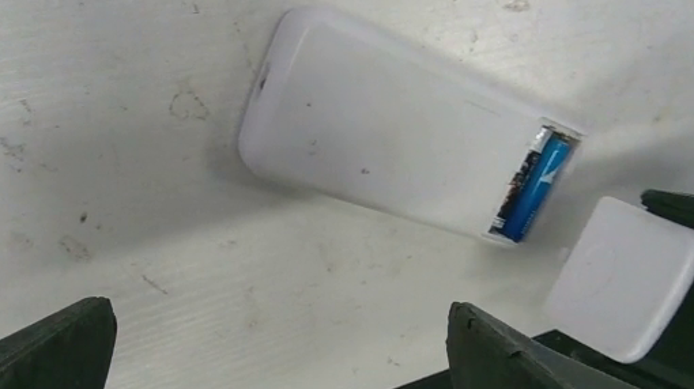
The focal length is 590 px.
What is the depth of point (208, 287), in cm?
21.4
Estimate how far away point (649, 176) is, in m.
0.268
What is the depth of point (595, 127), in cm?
24.4
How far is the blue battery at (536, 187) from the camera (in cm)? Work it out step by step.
Real size ≈ 4.3 cm
Edges: (509, 238), (562, 139)
Size in the image = √((562 − 509)² + (238 − 139)²) = 112 px
Distance = focal length × real size / size in the image = 590 × 4.3 / 112 = 22.7 cm
